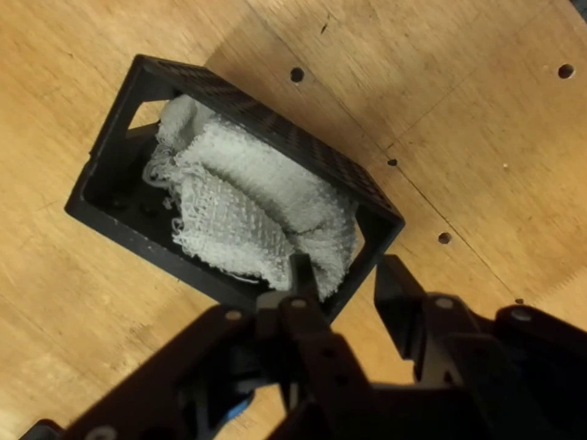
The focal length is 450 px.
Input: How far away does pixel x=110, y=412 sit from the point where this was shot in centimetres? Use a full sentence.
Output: In camera coordinates, pixel x=110, y=412 has a depth of 8.3 cm.
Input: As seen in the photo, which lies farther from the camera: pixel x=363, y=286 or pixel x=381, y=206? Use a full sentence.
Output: Ranking pixel x=363, y=286 and pixel x=381, y=206 by depth, the farther comes out as pixel x=363, y=286.
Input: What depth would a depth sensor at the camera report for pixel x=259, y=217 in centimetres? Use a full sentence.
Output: The camera sees pixel x=259, y=217 at a depth of 21.1 cm.
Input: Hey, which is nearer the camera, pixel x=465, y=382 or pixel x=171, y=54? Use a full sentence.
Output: Of pixel x=465, y=382 and pixel x=171, y=54, the camera is closer to pixel x=465, y=382.
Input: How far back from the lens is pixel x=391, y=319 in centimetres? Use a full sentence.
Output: The distance between the lens and pixel x=391, y=319 is 15.6 cm.
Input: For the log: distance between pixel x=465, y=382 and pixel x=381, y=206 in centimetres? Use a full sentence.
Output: The distance from pixel x=465, y=382 to pixel x=381, y=206 is 11.4 cm.
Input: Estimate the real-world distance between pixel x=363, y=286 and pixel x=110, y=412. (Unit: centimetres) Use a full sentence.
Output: The straight-line distance between pixel x=363, y=286 and pixel x=110, y=412 is 28.7 cm.
